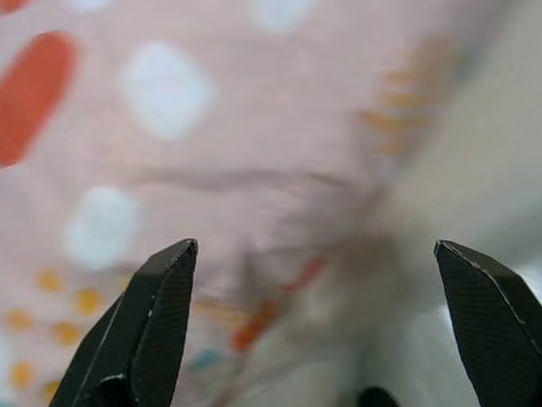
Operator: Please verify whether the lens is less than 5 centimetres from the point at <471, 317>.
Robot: no
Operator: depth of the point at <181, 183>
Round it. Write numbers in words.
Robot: seventeen centimetres
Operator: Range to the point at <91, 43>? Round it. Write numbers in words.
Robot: nineteen centimetres
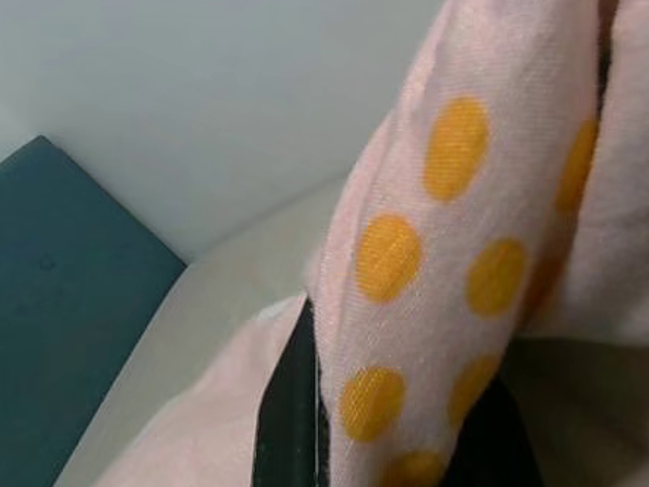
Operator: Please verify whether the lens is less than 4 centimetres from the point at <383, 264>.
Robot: no
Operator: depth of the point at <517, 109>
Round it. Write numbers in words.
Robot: six centimetres
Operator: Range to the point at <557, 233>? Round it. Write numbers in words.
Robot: six centimetres
